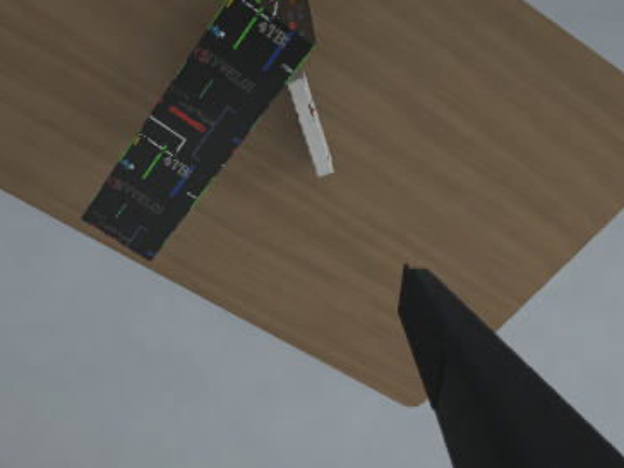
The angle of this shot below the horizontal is 60°.
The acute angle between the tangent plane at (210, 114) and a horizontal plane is 0°.
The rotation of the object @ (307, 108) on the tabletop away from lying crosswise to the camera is 73°.
